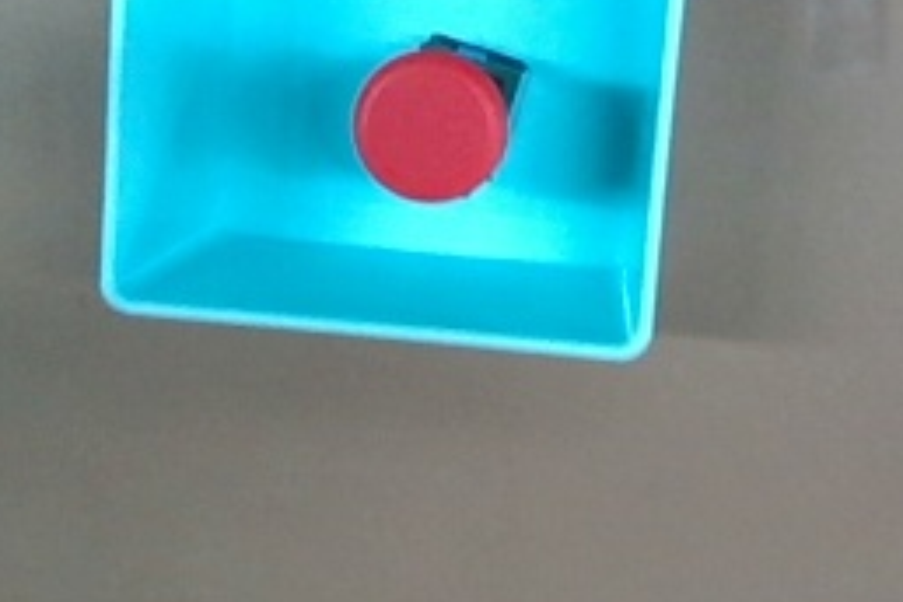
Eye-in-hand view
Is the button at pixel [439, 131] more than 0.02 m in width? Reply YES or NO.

YES

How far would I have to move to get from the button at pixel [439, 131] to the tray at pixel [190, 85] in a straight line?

0.092 m

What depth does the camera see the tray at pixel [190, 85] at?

0.382 m

